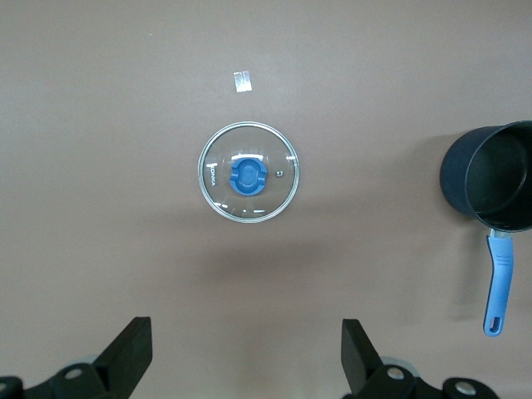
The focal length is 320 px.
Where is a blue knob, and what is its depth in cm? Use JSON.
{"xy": [248, 170], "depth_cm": 49.7}
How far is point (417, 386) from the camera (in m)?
0.100
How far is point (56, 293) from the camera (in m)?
0.581
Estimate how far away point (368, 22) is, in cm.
50.8
